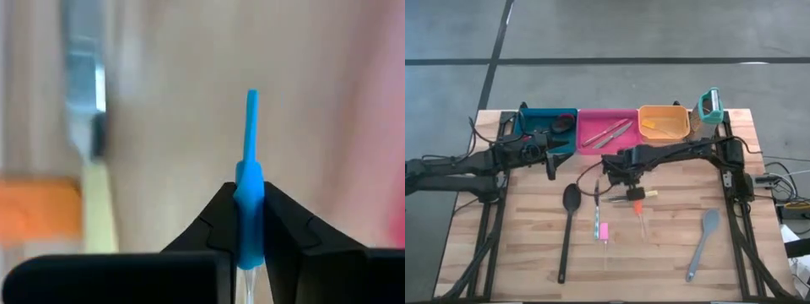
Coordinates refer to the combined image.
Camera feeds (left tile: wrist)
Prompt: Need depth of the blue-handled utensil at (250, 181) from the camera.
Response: 9.1 cm

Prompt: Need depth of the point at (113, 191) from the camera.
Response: 14.5 cm

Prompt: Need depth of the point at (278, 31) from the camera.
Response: 12.9 cm

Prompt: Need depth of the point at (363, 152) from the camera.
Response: 15.3 cm

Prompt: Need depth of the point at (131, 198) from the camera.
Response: 14.6 cm

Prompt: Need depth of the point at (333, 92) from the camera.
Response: 14.1 cm

